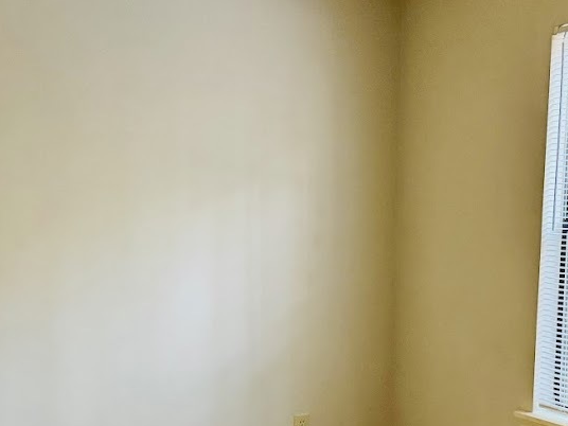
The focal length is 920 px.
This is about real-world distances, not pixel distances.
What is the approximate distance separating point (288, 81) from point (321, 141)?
0.97 feet

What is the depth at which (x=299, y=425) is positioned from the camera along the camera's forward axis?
407 cm

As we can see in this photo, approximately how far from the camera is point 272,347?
4022mm

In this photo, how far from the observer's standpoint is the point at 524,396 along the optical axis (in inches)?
138

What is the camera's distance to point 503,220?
3630mm

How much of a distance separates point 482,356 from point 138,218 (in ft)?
4.93

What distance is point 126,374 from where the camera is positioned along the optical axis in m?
3.71

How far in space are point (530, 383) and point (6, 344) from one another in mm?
1997

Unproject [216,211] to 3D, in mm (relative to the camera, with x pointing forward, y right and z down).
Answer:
(3896, -278, 1)

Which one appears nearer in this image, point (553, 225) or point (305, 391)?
point (553, 225)

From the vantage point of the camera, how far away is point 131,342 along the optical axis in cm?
372

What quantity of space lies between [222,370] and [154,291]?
0.46 m

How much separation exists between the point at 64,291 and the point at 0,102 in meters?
0.73

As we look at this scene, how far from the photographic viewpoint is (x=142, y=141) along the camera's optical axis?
375 cm

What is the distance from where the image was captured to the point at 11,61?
352 cm

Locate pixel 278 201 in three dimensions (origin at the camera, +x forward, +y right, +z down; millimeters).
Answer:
(4038, -23, -41)

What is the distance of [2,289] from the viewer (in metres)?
3.49

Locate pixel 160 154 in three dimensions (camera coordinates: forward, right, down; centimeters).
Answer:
(379, -49, -23)

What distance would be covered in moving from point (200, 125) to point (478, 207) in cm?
118
